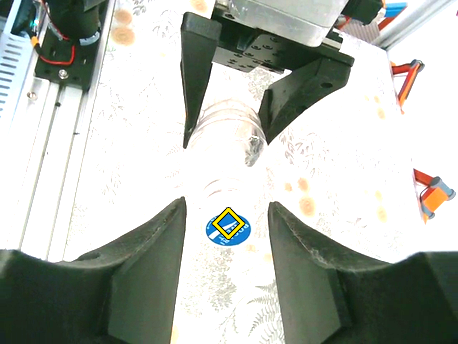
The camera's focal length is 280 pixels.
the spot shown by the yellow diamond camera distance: 15.0 centimetres
